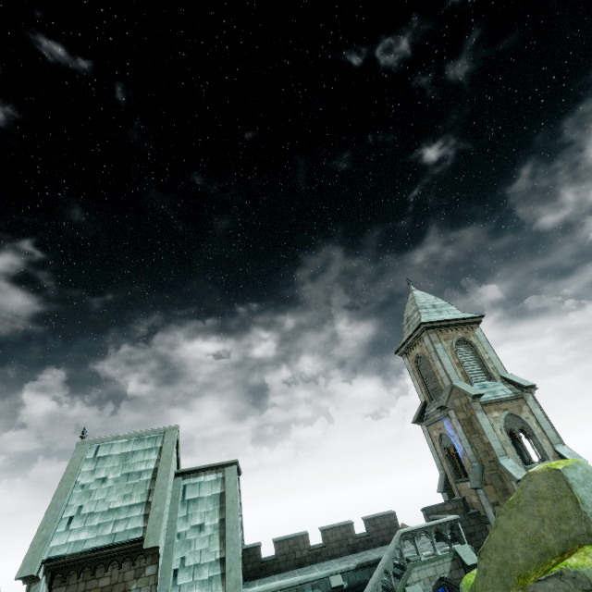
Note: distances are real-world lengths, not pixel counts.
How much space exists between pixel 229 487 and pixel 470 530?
14.8 meters

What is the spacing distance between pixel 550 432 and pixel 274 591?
752 inches

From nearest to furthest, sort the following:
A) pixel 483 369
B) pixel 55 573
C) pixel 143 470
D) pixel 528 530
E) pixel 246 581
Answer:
pixel 528 530 < pixel 55 573 < pixel 143 470 < pixel 246 581 < pixel 483 369

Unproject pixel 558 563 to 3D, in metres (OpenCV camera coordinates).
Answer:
(5.21, 5.32, 5.88)

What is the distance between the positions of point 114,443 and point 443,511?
2044cm

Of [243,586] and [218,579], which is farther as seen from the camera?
[243,586]

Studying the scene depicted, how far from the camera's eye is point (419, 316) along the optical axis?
25344mm

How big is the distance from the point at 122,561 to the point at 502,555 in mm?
15141

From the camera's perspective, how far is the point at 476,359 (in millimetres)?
22703

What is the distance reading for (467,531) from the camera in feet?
59.0

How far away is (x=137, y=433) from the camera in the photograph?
17812 millimetres

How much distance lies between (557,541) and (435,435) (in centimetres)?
1781

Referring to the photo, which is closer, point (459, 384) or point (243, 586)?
point (243, 586)

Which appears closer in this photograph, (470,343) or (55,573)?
(55,573)

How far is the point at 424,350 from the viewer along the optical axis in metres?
24.3

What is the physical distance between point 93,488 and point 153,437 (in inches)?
134

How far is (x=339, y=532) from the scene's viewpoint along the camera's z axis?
20062 millimetres

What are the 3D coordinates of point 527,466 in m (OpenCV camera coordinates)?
(13.85, 10.20, 17.69)

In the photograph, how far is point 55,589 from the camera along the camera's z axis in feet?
41.0

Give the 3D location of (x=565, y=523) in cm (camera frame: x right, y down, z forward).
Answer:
(576, 485, 632)

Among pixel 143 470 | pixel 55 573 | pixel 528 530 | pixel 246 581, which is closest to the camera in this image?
pixel 528 530

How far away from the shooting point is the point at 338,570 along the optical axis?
1594cm

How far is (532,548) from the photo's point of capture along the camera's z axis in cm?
661
